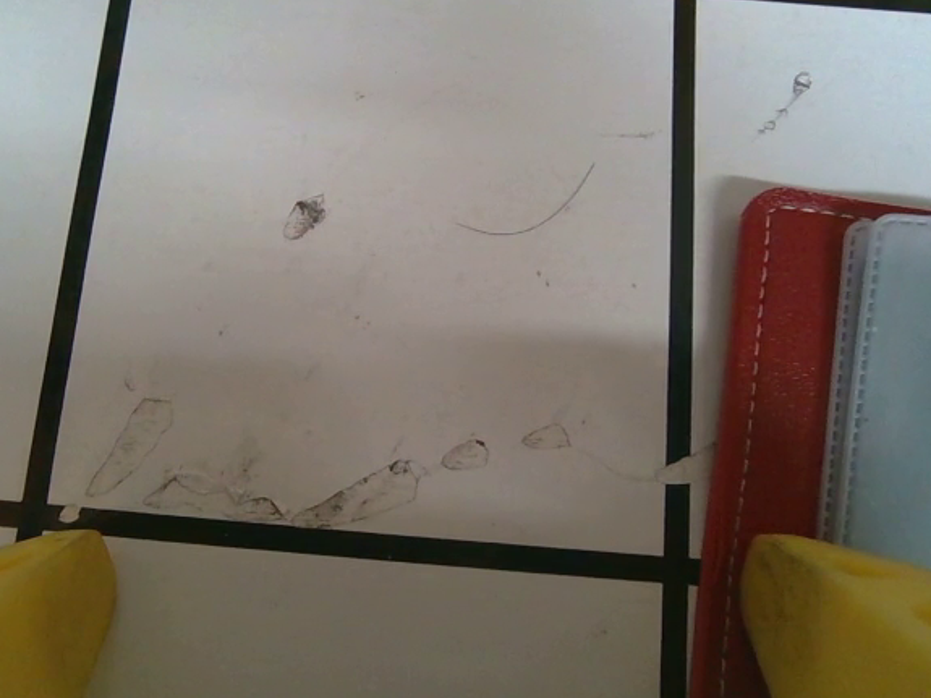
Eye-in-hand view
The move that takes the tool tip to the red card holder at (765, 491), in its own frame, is 5.1 centimeters right, 0.7 centimeters up and 0.8 centimeters forward.
